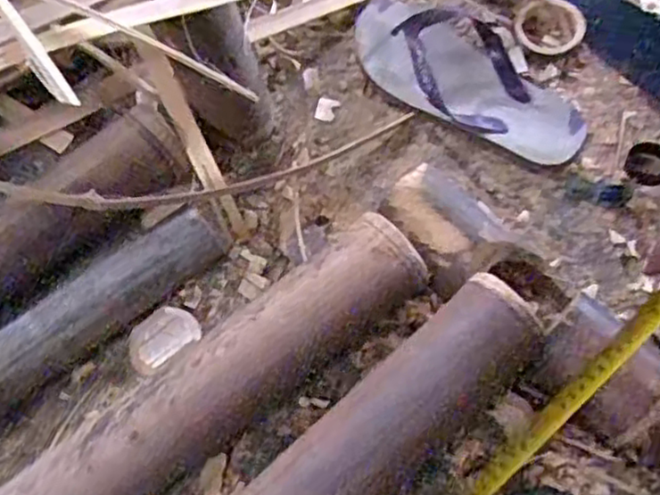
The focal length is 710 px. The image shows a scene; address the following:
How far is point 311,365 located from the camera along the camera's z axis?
61.5cm

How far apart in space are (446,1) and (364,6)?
0.096m

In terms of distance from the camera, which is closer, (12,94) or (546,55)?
(12,94)

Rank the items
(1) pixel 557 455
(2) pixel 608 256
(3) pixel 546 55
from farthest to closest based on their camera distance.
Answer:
(3) pixel 546 55, (2) pixel 608 256, (1) pixel 557 455

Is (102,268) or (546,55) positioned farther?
(546,55)

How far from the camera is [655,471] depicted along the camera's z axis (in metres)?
0.582

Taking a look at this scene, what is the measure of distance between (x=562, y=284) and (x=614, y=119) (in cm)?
19.2

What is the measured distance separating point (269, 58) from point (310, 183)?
5.86 inches

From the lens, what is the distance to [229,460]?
60.6 centimetres

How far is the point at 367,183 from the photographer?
2.338ft

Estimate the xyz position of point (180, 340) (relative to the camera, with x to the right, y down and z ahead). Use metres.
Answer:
(-0.134, 0.083, 0.636)

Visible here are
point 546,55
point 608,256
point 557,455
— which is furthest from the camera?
point 546,55

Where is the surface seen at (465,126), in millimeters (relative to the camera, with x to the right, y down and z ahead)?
(132, -119, 691)

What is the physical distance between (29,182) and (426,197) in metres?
0.359

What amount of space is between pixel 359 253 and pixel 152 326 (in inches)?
7.94

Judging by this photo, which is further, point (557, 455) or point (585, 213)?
point (585, 213)

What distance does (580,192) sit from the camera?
2.225ft

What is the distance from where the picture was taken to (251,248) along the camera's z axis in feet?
2.203

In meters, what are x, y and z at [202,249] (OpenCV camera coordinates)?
(-0.118, 0.002, 0.652)

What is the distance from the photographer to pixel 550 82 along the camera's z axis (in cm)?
71.6

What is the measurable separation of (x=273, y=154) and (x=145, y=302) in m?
0.189

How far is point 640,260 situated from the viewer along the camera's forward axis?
0.645 meters

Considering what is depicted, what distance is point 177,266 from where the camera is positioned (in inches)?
25.60
